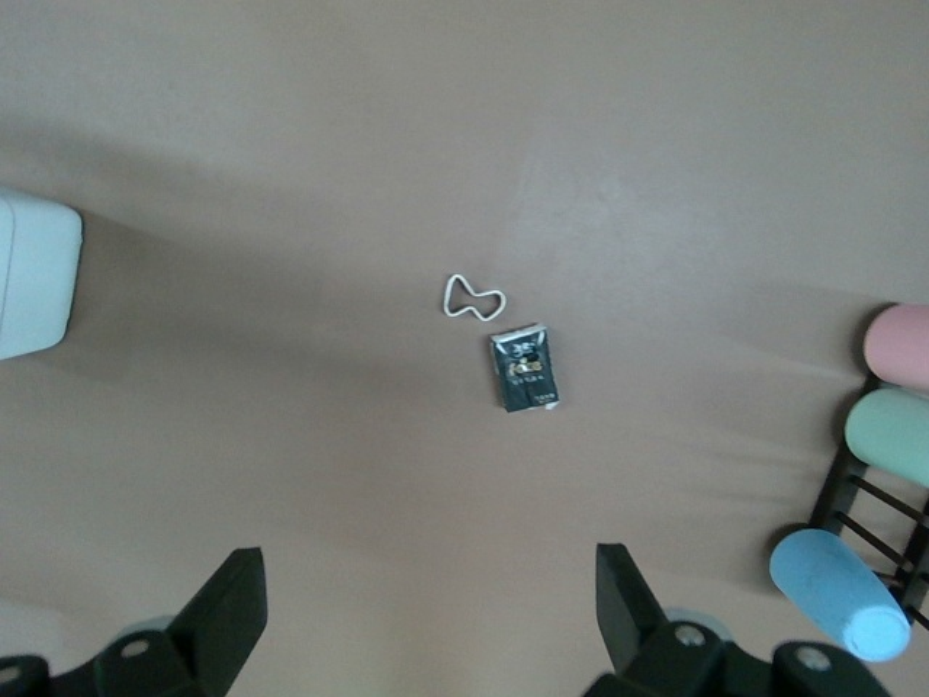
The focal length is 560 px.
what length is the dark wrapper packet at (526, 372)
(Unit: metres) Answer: 0.075m
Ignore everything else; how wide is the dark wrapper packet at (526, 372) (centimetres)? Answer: 5.1cm
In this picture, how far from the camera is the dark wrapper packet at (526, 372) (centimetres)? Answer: 52.4cm
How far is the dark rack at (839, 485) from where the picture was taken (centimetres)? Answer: 55.1cm
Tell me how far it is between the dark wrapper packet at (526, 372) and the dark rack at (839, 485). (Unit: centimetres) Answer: 33.5cm
